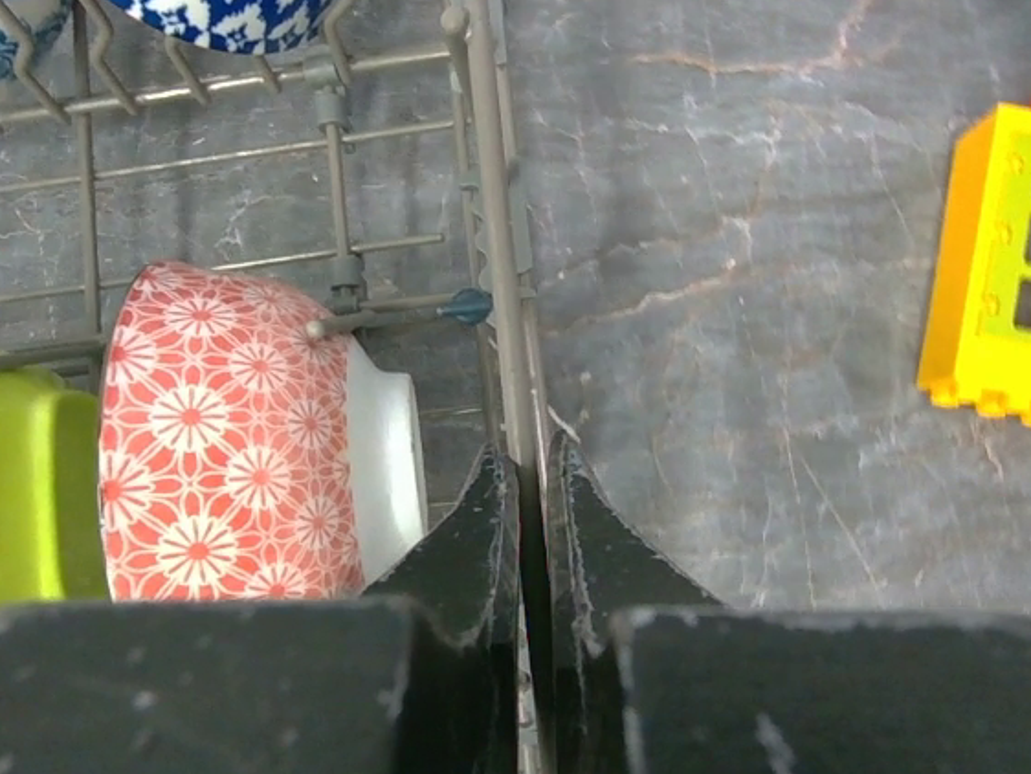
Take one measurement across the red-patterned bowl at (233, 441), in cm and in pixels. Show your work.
Physical size ≈ 6.6 cm
Edge pixels: (103, 431), (417, 431)
Size in the image = 417 − 103 = 314 px
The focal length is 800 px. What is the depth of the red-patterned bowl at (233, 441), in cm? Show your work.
Distance = focal length × physical size / size in the image = 800 × 6.6 / 314 = 16.8 cm
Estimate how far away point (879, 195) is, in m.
0.297
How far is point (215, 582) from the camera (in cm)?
15.6
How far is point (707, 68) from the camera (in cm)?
30.7
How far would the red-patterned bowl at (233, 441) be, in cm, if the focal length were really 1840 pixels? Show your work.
Distance = focal length × physical size / size in the image = 1840 × 6.6 / 314 = 38.7 cm
